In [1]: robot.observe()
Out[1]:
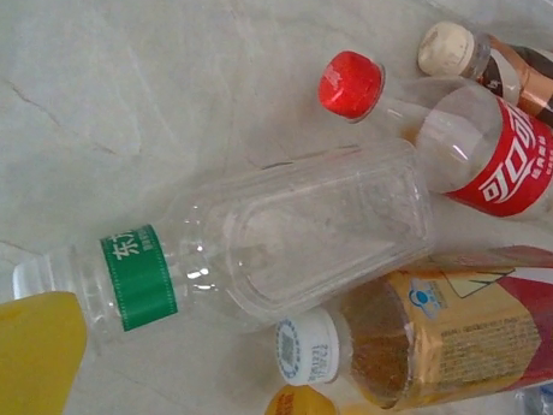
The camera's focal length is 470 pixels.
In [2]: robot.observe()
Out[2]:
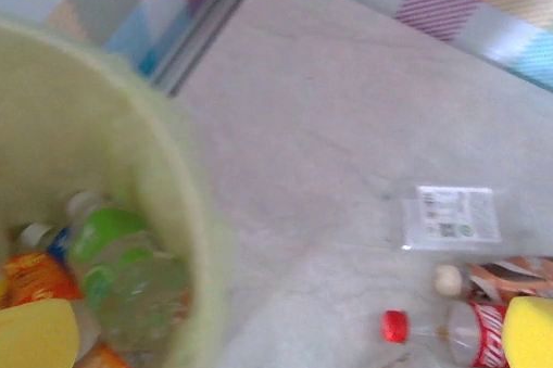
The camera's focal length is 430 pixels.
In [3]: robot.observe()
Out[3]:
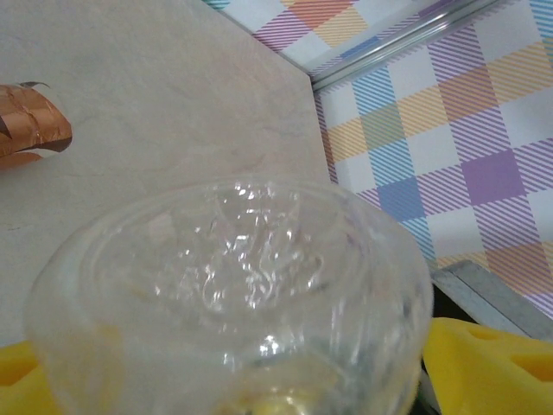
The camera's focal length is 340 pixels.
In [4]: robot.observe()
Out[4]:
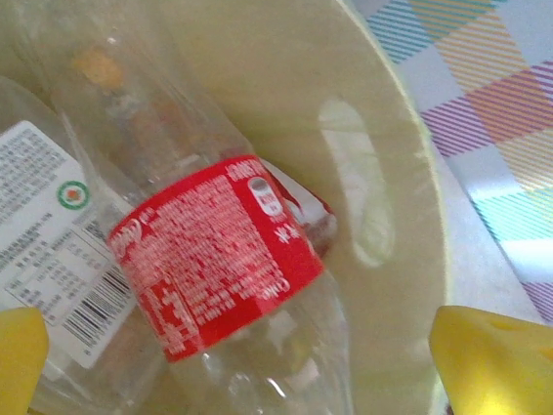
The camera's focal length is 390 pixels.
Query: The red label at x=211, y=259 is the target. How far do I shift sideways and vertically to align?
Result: Shift it 0.7 centimeters to the left and 0.3 centimeters up.
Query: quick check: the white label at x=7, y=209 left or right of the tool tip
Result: Left, as far as I can tell.
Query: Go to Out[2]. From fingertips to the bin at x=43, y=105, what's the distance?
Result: About 21.7 centimeters from the bin at x=43, y=105.
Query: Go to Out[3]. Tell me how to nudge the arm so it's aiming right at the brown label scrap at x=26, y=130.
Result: Adjust 17.0 centimeters to the left and 1.9 centimeters up.
